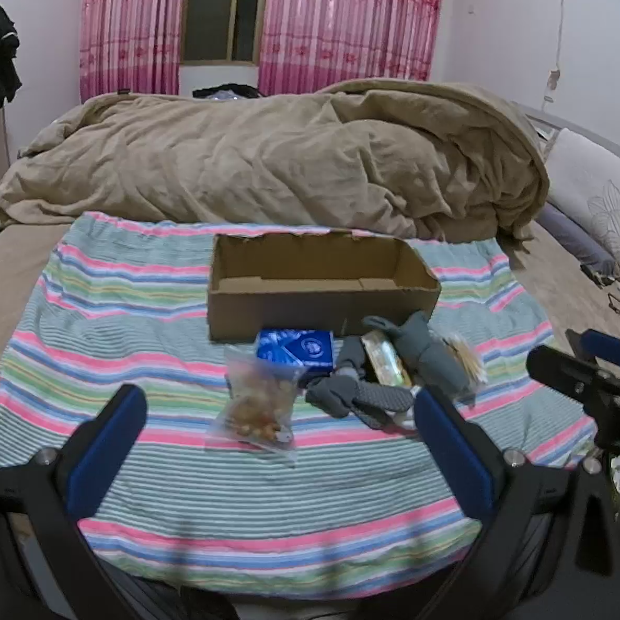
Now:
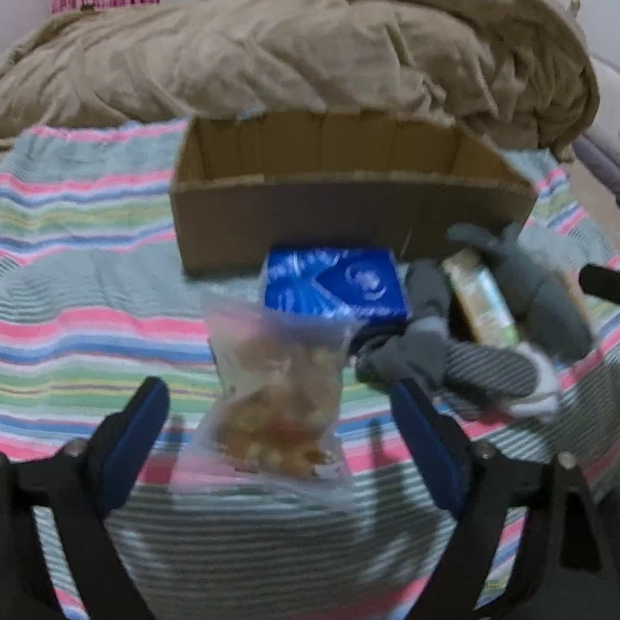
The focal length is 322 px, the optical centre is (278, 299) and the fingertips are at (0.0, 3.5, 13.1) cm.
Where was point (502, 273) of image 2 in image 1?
[400, 343]
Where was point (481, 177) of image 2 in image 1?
[394, 284]
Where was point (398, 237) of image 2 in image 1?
[339, 322]
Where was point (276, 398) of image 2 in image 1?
[259, 403]
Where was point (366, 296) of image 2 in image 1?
[311, 355]
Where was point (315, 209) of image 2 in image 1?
[287, 307]
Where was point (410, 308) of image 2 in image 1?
[335, 362]
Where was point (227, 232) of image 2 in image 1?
[238, 317]
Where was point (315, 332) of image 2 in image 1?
[281, 372]
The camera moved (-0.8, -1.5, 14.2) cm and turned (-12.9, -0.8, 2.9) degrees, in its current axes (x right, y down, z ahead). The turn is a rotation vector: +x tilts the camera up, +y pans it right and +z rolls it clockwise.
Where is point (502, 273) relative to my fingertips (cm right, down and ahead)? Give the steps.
Same point in image 1: (400, 343)
Lens distortion: too large to triangulate
Depth by eye: about 15.6 cm
Right of the camera: about 13.3 cm
Down from the camera: about -1.5 cm
From the fingertips = (right, down, depth) - fingertips = (13.3, -1.5, 15.6) - (0.0, 3.5, 13.1) = (13.3, -5.0, 2.5) cm
Is that point where the fingertips would close? no
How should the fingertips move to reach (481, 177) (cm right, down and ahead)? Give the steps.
Same point in image 1: (394, 284)
Lens distortion: too large to triangulate
Depth by eye: about 23.1 cm
Right of the camera: about 18.2 cm
Down from the camera: about -10.9 cm
From the fingertips = (right, down, depth) - fingertips = (18.2, -10.9, 23.1) - (0.0, 3.5, 13.1) = (18.2, -14.4, 10.0) cm
Is that point where the fingertips would close? no
